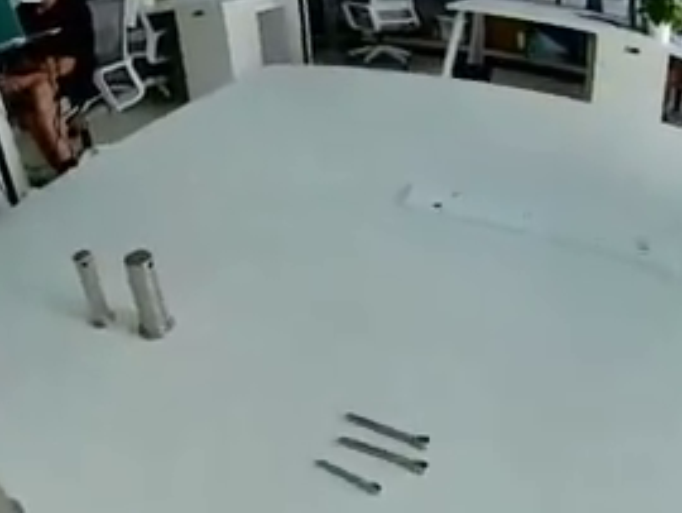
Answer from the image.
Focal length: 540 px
Question: For this image, determine the depth of the point at (263, 18). (in cm) Return JSON.
Answer: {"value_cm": 356.6}

Question: What distance is the cotter pins @ (367, 448) from the camera at (cm)? Return JSON.
Answer: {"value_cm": 28.8}

Question: Need to know the nearer one: the point at (364, 438) or the point at (34, 200). Return JSON.
Answer: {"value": "point at (364, 438)"}

